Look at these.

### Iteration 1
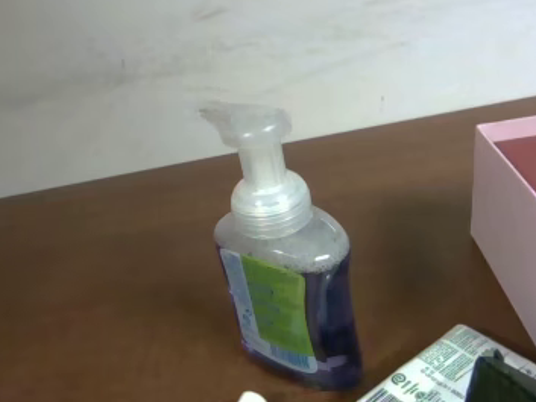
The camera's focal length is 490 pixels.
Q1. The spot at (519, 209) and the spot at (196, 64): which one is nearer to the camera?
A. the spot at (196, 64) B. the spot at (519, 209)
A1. B

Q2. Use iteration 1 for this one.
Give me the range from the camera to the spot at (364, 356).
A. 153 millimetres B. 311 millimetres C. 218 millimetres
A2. B


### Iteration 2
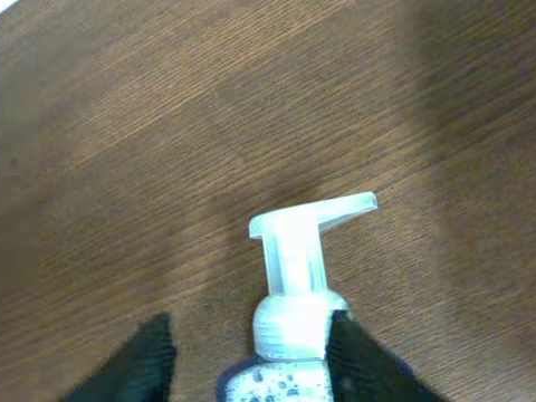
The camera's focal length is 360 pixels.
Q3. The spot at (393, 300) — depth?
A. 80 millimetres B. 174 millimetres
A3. B

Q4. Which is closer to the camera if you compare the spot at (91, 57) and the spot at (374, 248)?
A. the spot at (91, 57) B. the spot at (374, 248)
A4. B

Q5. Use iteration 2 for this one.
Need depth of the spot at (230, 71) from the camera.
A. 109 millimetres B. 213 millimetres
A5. B

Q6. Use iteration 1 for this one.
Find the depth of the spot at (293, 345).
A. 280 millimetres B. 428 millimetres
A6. A

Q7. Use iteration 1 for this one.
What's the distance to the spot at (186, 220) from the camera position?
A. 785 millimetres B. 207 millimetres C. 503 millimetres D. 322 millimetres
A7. C

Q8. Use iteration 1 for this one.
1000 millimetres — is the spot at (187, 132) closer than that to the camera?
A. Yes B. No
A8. A

